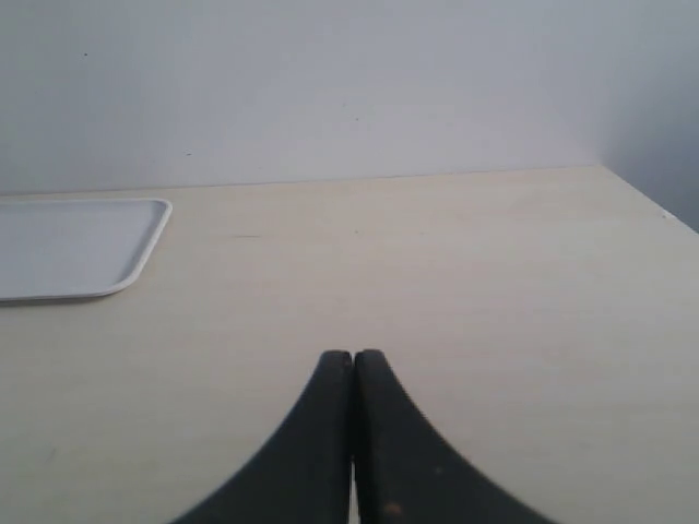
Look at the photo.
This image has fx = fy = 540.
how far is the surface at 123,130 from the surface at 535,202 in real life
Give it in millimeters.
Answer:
approx 501 millimeters
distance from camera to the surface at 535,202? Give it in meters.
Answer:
Close to 0.643 meters.
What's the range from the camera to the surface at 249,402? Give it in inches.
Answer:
14.7 inches from the camera.
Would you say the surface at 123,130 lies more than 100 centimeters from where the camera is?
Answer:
no
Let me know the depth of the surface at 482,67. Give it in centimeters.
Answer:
I'd say 65.1 centimeters.
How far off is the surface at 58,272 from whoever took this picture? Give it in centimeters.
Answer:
51.3 centimeters or so.
